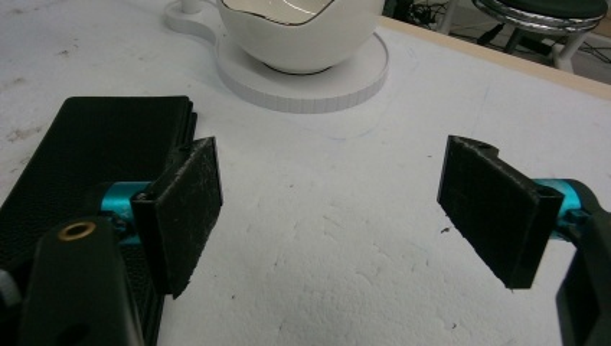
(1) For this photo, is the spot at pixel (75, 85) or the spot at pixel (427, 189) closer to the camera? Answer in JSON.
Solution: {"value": "spot at pixel (427, 189)"}
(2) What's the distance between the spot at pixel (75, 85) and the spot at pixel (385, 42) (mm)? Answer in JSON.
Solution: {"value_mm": 290}
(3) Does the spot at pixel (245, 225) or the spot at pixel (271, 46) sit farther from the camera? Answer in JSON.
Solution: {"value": "spot at pixel (271, 46)"}
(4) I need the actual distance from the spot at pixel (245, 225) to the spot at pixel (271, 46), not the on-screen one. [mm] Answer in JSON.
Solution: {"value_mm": 134}
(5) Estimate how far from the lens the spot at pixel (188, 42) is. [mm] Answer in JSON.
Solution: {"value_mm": 327}
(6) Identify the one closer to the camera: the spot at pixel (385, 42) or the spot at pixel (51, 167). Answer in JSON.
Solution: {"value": "spot at pixel (51, 167)"}
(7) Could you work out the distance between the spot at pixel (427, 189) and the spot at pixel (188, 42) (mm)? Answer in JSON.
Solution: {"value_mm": 277}
